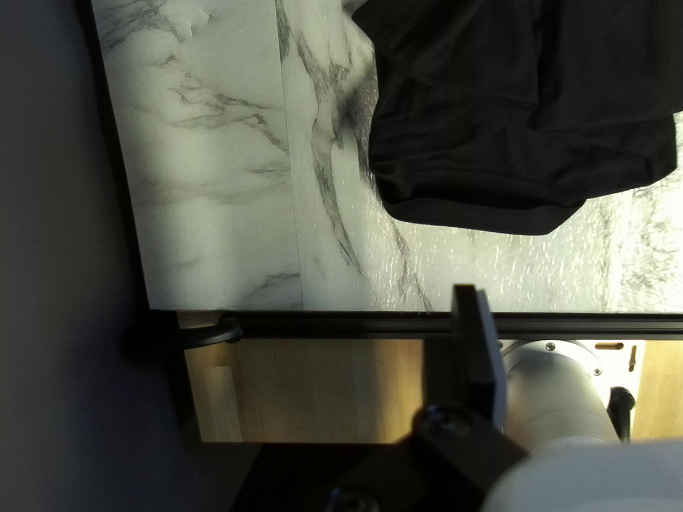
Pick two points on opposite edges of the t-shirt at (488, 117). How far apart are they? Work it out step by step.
Actual span ~ 24.8 cm
Endpoints: (373, 117), (672, 117)
Span in pixels = 672 - 373 = 299 px
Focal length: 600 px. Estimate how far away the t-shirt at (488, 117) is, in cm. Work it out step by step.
Distance from the camera = focal length * actual span / span in pixels = 600 * 24.8 / 299 = 49.8 cm
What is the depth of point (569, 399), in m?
0.491
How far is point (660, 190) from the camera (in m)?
0.531
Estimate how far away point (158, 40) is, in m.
0.509
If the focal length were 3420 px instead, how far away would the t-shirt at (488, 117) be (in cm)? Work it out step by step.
Distance from the camera = focal length * actual span / span in pixels = 3420 * 24.8 / 299 = 283.7 cm
